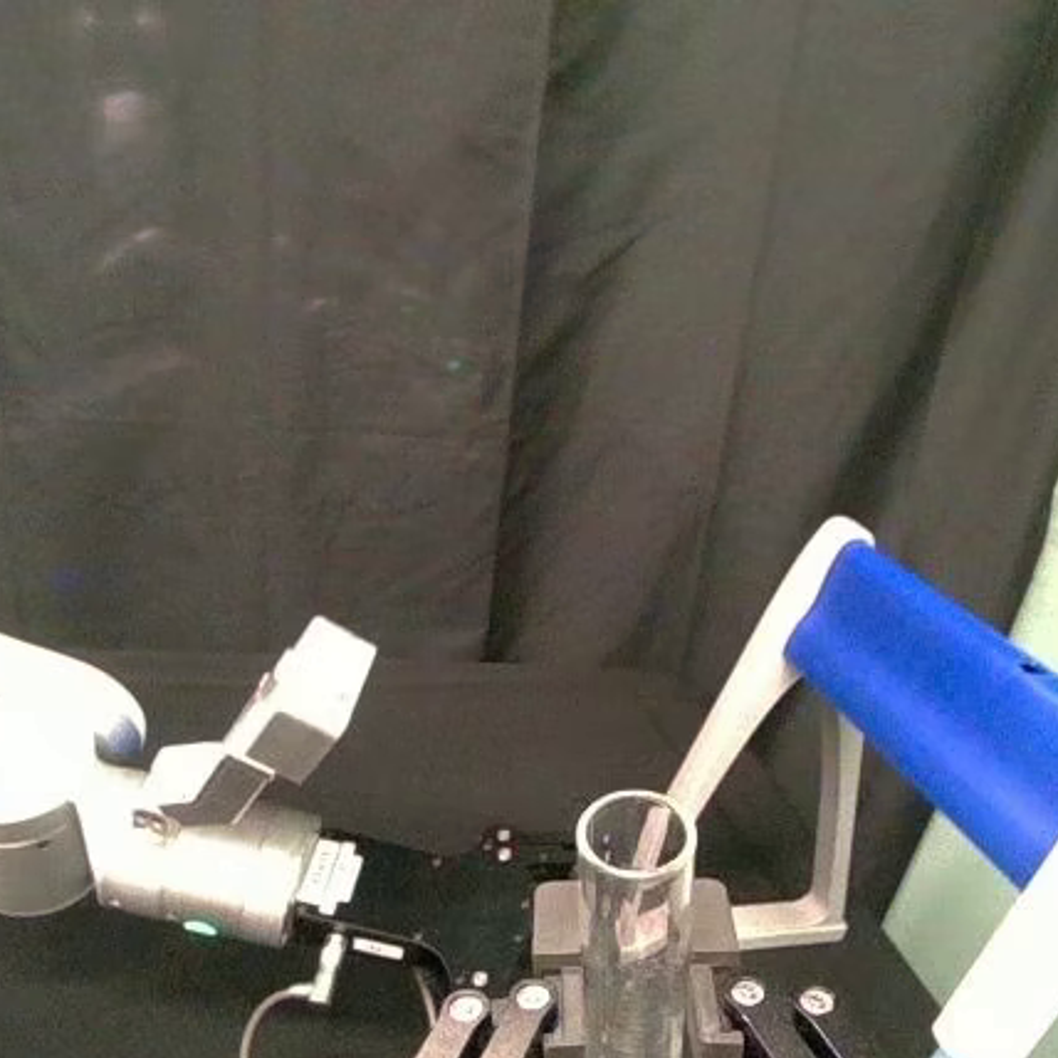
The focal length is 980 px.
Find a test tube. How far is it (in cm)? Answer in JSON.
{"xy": [634, 834], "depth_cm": 16.2}
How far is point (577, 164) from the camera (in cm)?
71.6
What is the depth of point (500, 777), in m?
0.73
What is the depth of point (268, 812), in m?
0.41
